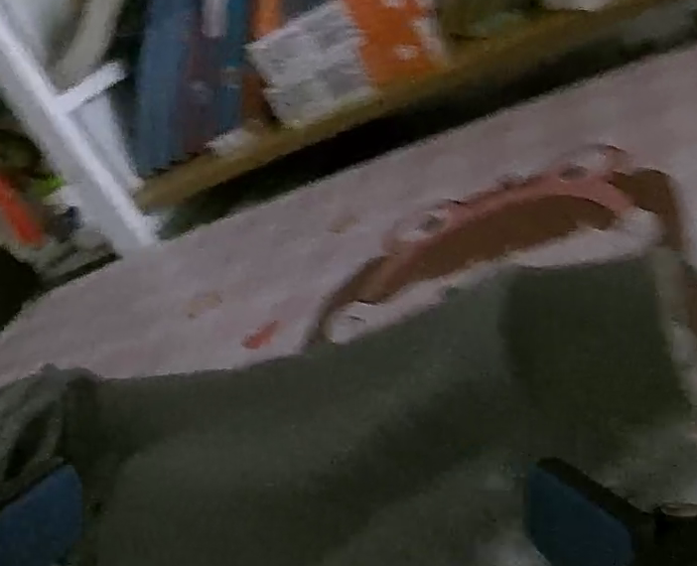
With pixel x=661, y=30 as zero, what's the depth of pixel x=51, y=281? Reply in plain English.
The depth offset of pixel x=51, y=281 relative to pixel x=661, y=30 is 0.371 m.
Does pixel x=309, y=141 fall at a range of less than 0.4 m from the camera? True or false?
False
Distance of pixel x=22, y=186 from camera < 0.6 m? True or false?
False
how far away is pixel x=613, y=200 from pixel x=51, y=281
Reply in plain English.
From pixel x=51, y=281 to pixel x=613, y=200 it is 0.718 m.
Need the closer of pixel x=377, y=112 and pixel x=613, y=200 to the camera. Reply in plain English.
Weighing pixel x=377, y=112 against pixel x=613, y=200 for camera distance, the nearer is pixel x=613, y=200.
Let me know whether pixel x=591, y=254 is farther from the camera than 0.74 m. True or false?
False
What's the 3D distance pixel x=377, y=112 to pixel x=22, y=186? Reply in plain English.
Pixel x=377, y=112 and pixel x=22, y=186 are 0.584 m apart.
